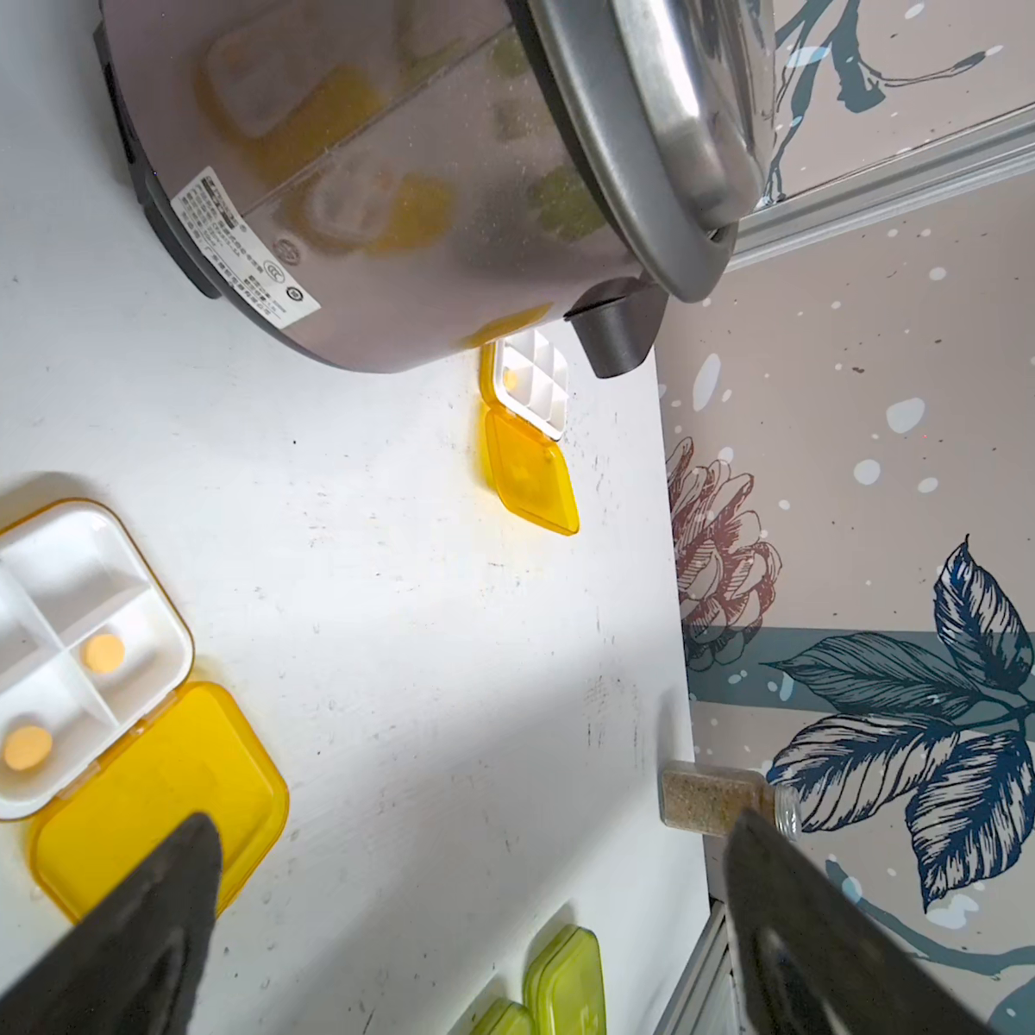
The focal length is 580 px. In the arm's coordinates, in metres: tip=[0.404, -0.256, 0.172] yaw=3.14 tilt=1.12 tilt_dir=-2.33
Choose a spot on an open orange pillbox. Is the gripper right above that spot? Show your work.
Open orange pillbox: pixel (29, 655)
Going straight down, the gripper lands at: (89, 757)
Gap right in the picture ≈ -0.016 m
Gap up in the picture ≈ 0.028 m
Picture right, in the arm's axes = (cos(yaw), sin(yaw)) = (cos(3.14), sin(3.14)) = (-1.000, 0.002)
Picture up, in the arm's axes = (-sin(yaw), cos(yaw)) = (-0.002, -1.000)
Move = gap right × picture right + gap up × picture up = -0.016 × (-1.000, 0.002) + 0.028 × (-0.002, -1.000) = (0.016, -0.028) m
Target = tip + move = (0.404, -0.256) + (0.016, -0.028) = (0.420, -0.284) m
Distance to move = √(0.016² + (-0.028)²) = 0.032 m
Lined up (within 0.02 m)? 0.032 ≥ 0.02, so no
